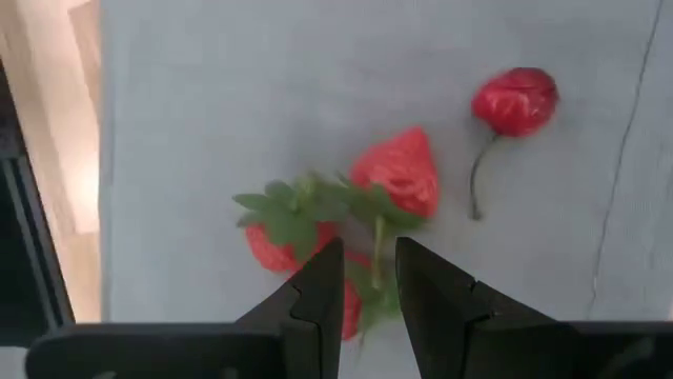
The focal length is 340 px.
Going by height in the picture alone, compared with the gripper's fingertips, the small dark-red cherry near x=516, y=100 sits higher.
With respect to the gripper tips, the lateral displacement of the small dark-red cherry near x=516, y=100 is 4 cm right.
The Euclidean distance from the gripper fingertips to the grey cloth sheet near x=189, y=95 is 11 cm.
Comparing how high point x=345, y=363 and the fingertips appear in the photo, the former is lower.
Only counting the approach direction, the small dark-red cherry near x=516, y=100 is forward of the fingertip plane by 1 cm.
